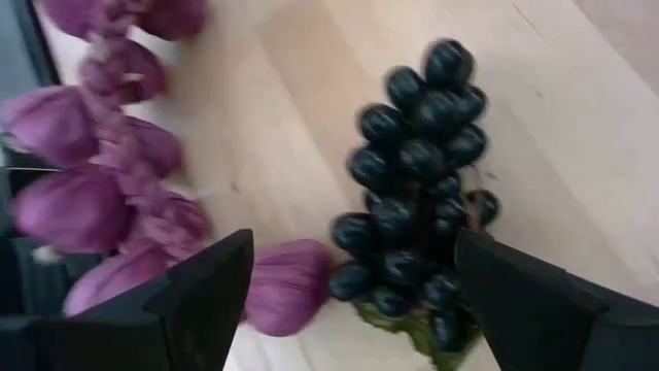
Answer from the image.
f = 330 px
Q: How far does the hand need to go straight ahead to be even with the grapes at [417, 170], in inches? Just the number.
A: 0.7
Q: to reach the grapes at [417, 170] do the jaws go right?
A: Yes.
